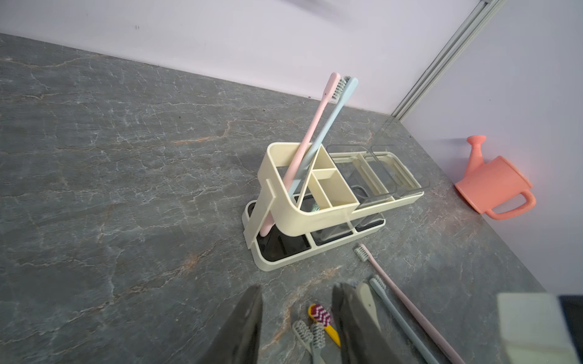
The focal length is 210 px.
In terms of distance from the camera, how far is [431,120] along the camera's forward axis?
0.691m

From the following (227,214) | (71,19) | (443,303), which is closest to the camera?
(227,214)

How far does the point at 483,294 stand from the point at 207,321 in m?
0.448

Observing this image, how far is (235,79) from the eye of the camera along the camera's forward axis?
490 millimetres

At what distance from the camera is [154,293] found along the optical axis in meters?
0.191

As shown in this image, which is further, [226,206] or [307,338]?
[226,206]

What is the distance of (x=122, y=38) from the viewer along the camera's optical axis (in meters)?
0.373

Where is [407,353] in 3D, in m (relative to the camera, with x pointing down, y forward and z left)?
(0.190, 0.246, -0.138)

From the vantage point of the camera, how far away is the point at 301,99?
0.535 metres

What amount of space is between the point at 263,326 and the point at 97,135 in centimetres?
28.9

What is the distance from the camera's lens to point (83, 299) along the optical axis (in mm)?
172

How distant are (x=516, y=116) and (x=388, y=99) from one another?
0.331m

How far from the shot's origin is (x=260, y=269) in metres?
0.237

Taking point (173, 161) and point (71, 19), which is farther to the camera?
point (71, 19)

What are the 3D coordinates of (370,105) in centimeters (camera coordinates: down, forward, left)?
(-24.8, 71.4, -27.6)

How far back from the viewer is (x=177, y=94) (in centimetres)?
36.2

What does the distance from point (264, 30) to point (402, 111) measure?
56.8 centimetres

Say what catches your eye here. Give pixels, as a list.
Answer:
- standing pale blue brush (326,126)
